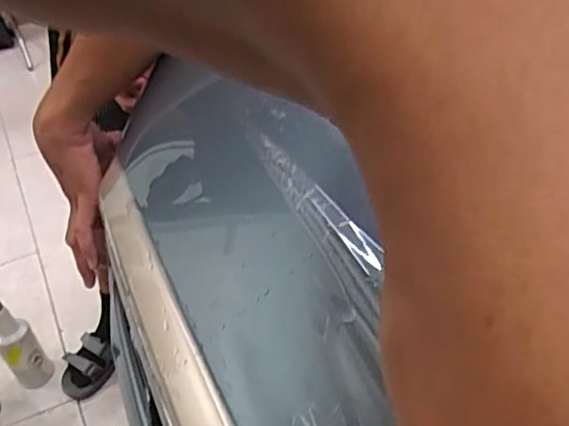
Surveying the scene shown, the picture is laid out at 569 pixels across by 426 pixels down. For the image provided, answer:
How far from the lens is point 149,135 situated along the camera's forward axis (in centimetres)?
69.8

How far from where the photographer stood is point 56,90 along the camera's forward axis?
1.553ft

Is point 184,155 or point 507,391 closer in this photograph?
point 507,391

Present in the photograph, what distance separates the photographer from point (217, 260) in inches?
32.48

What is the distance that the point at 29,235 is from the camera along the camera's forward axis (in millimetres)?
1843

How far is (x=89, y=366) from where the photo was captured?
4.256ft

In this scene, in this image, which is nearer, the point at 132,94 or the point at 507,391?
the point at 507,391

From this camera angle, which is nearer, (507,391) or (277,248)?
(507,391)

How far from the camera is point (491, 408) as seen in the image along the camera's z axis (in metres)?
0.067

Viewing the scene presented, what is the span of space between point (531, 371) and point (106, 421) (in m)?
1.312

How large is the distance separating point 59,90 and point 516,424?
472mm

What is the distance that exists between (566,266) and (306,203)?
209 mm

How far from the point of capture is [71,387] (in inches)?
50.97

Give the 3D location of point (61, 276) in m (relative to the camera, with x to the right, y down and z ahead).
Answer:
(-0.645, 0.188, 1.670)

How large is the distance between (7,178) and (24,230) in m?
0.499

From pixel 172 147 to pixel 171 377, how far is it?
465 millimetres

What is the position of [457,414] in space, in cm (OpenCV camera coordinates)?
(2.1, 2.5, 7.1)

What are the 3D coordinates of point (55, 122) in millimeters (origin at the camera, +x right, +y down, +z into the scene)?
(-191, -73, 498)

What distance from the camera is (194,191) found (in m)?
0.750

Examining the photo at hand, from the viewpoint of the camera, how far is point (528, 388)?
6.3 cm

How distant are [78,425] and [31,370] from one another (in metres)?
0.218
